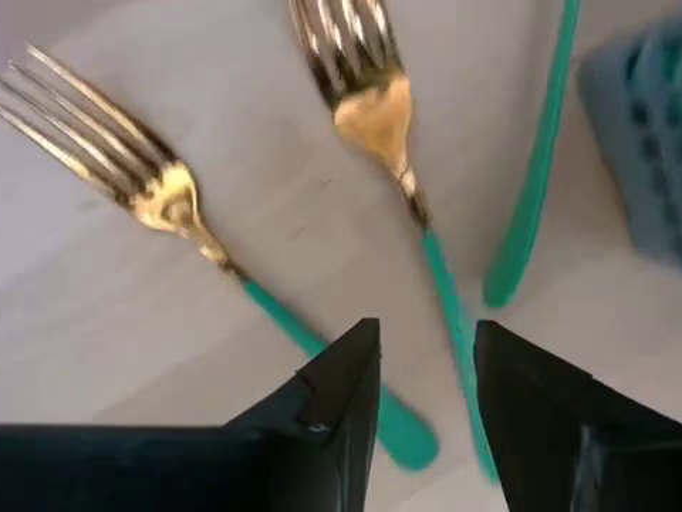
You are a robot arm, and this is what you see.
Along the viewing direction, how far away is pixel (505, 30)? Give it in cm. around 13.8 centimeters
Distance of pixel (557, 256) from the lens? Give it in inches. around 6.2 inches
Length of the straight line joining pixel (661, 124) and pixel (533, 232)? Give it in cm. around 4.9 centimeters
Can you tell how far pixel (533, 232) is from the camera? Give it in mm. around 154 millimeters
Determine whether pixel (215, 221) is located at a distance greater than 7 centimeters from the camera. yes
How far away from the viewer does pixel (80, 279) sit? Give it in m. around 0.141 meters
